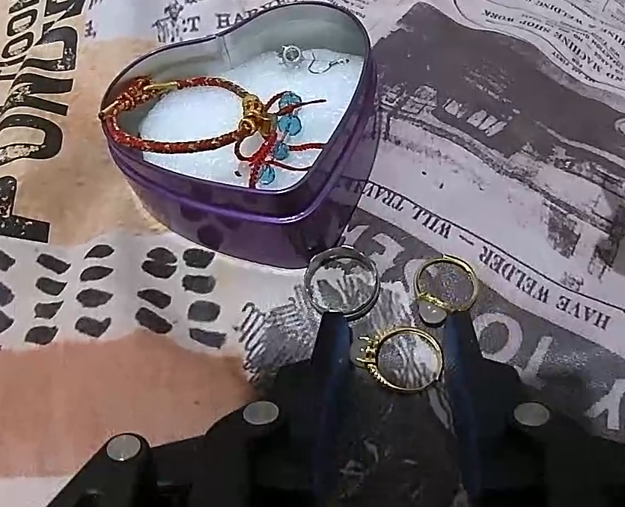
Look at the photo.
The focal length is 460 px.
<question>Report the depth value at point (10, 114).</question>
<answer>Around 15.8 centimetres</answer>
<question>Give me the depth of point (520, 437).</question>
<answer>Around 7.1 centimetres</answer>
<question>Depth order question: does point (458, 22) come after point (612, 471) going away from the camera?</question>
<answer>Yes</answer>
<question>How far away from the viewer does point (207, 321) sit?</question>
<answer>Around 13.1 centimetres</answer>
<question>Camera-to-point (127, 440) range?</question>
<answer>Around 7.5 centimetres</answer>
